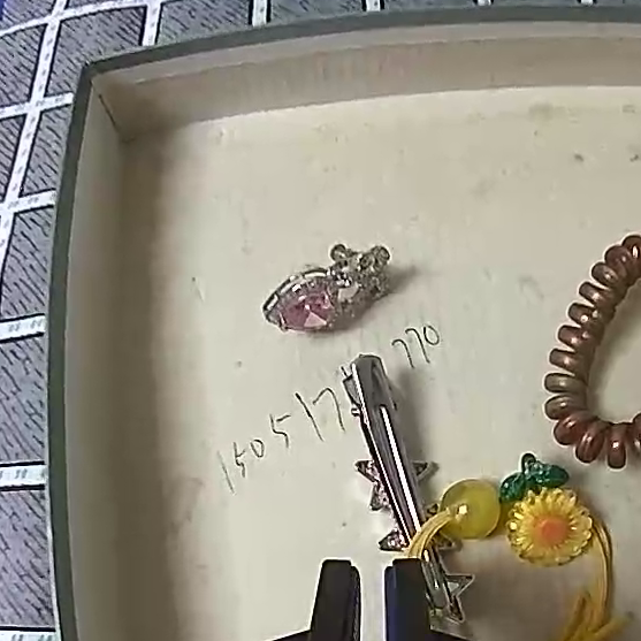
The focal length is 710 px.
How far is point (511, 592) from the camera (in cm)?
16.0
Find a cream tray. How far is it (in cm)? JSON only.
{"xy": [77, 303], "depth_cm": 16.0}
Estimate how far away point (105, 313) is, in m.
0.173
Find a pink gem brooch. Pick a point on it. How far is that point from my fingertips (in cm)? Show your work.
Where the fingertips would meet: pixel (376, 584), depth: about 13.1 cm
Pink gem brooch: pixel (328, 290), depth: about 16.9 cm
Forward = object depth - fingertip depth = 16.9 - 13.1 = 3.8 cm
Right of the fingertips: about -1.2 cm
Down from the fingertips: about -6.1 cm
Straight-line distance = sqrt(forward^2 + right^2 + down^2) = sqrt(3.8^2 + (-1.2)^2 + (-6.1)^2) = 7.3 cm
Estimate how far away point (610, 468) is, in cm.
16.9
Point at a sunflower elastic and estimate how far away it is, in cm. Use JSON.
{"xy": [547, 528], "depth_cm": 15.8}
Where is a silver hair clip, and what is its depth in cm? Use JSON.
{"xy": [387, 440], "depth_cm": 16.6}
